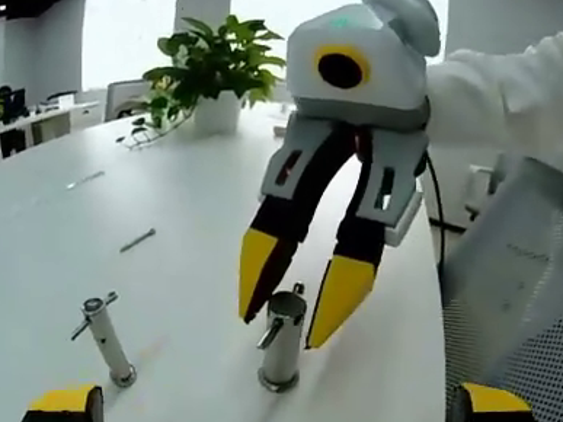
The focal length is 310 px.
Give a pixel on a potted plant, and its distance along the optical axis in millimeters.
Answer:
(211, 67), 758 millimeters

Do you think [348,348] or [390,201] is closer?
[390,201]

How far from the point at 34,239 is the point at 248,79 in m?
0.658

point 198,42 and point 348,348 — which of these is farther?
point 198,42

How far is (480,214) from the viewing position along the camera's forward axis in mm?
283

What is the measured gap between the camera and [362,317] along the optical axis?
23.3 centimetres

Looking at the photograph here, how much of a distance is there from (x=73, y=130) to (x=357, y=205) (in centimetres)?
325.5

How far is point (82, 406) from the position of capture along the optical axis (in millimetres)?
67

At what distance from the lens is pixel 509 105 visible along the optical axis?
196 millimetres

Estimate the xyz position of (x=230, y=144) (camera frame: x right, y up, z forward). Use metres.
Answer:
(-0.123, 0.165, 0.739)

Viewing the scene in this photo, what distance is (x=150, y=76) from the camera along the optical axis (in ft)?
2.489

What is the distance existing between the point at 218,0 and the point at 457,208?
270.0 centimetres

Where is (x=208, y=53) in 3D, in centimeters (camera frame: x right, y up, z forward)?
(-19.6, 44.9, 76.8)

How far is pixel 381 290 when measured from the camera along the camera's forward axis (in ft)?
0.880

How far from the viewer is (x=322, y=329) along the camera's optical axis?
5.37 inches

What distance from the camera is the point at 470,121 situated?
0.678 ft

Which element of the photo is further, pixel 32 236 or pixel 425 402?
pixel 32 236

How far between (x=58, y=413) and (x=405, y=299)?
0.271m
